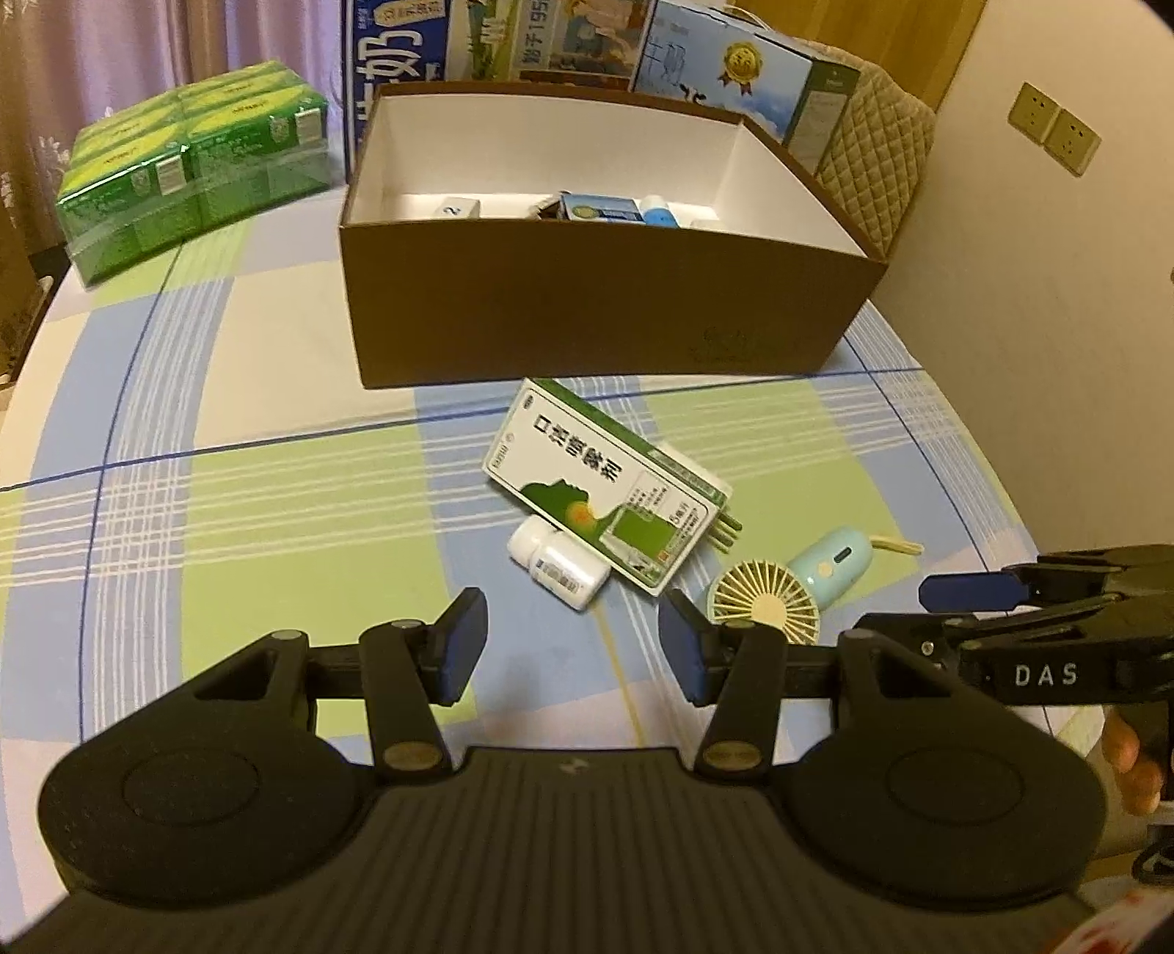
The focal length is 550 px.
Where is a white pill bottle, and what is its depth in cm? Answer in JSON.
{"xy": [560, 561], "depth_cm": 25.6}
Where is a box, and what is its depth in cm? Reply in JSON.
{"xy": [503, 293], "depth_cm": 28.4}
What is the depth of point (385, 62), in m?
0.358
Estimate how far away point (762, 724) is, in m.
0.067
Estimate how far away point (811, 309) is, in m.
0.338
